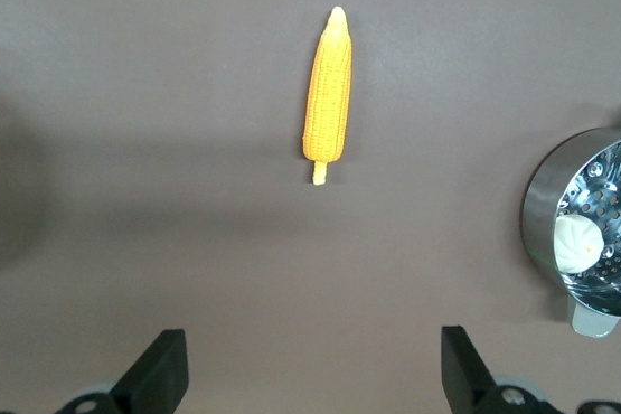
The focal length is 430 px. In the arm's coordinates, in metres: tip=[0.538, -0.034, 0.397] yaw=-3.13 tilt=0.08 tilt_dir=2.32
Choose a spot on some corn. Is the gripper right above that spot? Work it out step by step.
Corn: pixel (330, 86)
Spot straight below the gripper: (314, 170)
Gap right in the picture ≈ 0.022 m
Gap up in the picture ≈ 0.100 m
Picture right, in the arm's axes = (cos(yaw), sin(yaw)) = (cos(-3.13), sin(-3.13)) = (-1.000, -0.012)
Picture up, in the arm's axes = (-sin(yaw), cos(yaw)) = (0.012, -1.000)
Move = gap right · picture right + gap up · picture up = 0.022 · (-1.000, -0.012) + 0.100 · (0.012, -1.000) = (-0.021, -0.100) m
Goal = tip + move = (0.538, -0.034) + (-0.021, -0.100) = (0.517, -0.134) m
Distance to move = √((-0.021)² + (-0.100)²) = 0.102 m
Lined up (within 0.02 m)? 0.102 ≥ 0.02, so no
